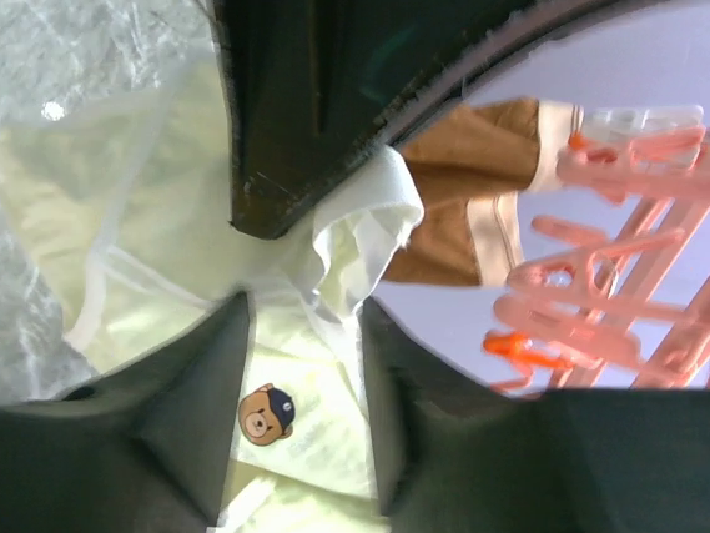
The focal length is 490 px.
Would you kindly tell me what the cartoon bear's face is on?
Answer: The cartoon bear's face is on the pale yellow fabric.
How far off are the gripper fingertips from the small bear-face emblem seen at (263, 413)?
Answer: 64 mm.
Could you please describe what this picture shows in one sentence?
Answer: A close-up view from a gripper shows its dark jaws around a pale yellow garment with a white edge, with a brown and cream cloth item and a pink plastic rack with clips nearby.
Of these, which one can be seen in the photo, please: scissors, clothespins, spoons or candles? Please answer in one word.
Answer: Clothespins
